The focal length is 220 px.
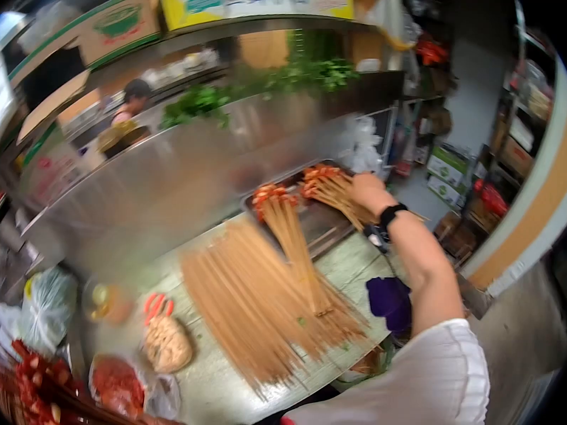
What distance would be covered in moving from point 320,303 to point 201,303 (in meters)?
0.299

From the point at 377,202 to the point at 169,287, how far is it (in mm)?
564

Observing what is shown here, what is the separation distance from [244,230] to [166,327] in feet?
1.119

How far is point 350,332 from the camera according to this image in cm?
41.7

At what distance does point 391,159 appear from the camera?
4.282 feet

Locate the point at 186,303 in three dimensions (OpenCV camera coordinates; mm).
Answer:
(-249, 237, 485)

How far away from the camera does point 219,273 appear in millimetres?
536

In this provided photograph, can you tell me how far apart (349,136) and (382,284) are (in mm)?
613

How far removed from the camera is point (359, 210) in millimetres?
573

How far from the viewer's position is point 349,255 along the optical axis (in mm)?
567

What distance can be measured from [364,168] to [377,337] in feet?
2.262

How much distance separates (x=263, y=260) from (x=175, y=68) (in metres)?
2.086

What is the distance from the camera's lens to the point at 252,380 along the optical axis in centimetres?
35.7

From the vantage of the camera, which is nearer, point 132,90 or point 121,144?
point 121,144

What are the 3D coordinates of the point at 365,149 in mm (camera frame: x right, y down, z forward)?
(346, -261, 836)

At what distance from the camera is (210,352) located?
1.327 ft

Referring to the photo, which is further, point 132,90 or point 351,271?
point 132,90

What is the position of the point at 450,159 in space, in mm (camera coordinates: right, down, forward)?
(1613, -507, 1582)

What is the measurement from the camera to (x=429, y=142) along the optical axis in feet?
6.000

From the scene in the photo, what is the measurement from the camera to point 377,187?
1.443 ft
